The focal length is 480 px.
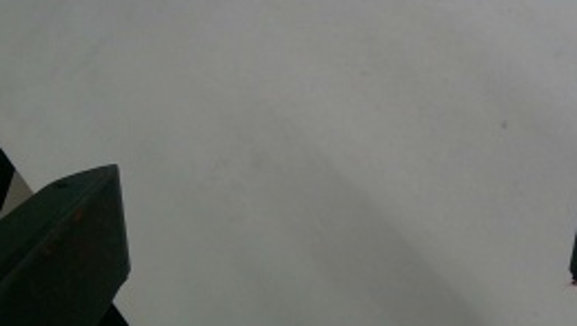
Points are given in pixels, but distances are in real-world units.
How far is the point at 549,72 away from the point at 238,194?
0.428 ft

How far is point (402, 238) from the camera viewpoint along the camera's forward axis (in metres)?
0.180

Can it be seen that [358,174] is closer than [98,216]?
No

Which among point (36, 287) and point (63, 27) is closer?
point (36, 287)

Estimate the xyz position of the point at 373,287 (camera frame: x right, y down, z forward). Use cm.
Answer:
(3.2, 4.6, 17.9)

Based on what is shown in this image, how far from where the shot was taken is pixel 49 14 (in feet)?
0.784

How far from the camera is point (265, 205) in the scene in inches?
7.68

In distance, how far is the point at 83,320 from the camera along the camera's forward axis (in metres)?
0.080

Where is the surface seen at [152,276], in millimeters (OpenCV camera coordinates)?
(-56, 46, 200)

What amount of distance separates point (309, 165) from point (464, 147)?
6.0 cm

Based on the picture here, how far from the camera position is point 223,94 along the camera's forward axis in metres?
0.209

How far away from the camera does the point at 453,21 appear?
0.631 feet

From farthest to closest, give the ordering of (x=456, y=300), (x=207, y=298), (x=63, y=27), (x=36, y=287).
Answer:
(x=63, y=27), (x=207, y=298), (x=456, y=300), (x=36, y=287)

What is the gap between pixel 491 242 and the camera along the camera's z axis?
0.568 feet

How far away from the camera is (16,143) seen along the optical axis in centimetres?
22.8

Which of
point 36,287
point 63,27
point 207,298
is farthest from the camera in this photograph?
point 63,27

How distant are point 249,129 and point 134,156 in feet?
0.175

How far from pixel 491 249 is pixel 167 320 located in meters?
0.128

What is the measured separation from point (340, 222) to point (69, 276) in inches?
4.85

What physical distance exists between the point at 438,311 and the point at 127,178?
0.138 metres

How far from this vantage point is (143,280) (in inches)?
7.90

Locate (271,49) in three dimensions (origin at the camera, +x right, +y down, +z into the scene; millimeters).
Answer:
(-7, -49, 208)
